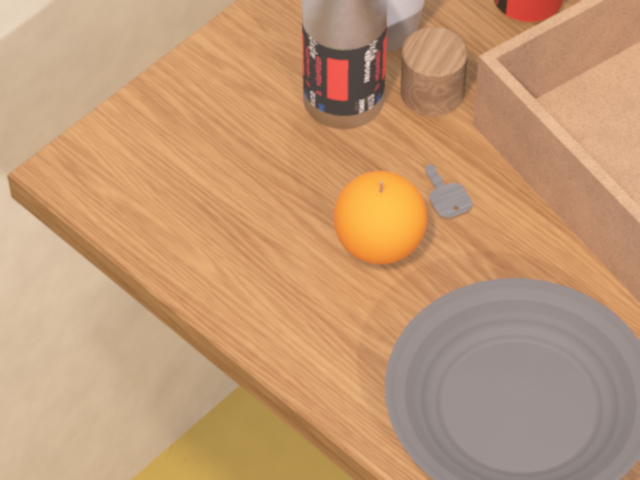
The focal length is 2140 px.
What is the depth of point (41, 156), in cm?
152.1
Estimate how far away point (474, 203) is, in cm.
149.6
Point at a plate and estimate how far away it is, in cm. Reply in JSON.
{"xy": [516, 385], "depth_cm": 140.3}
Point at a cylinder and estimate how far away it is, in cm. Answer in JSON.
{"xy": [433, 71], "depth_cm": 150.6}
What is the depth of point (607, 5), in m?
1.515
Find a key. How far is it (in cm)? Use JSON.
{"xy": [447, 197], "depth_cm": 149.4}
